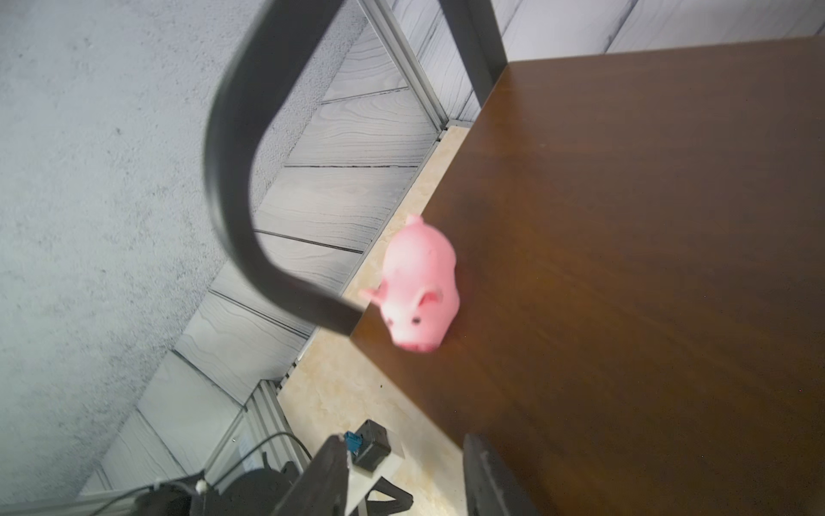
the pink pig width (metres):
0.033
